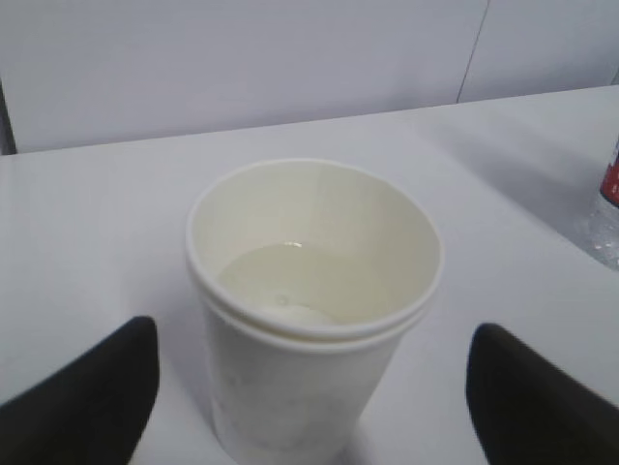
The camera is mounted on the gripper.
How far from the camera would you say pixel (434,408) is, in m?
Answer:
~0.182 meters
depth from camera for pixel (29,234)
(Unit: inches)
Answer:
~9.1 inches
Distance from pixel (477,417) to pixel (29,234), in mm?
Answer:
~215 millimeters
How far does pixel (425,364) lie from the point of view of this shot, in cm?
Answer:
~19.9 centimeters
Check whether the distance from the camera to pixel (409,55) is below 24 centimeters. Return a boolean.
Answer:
false
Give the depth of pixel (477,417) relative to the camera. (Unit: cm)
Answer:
~11.3 centimeters
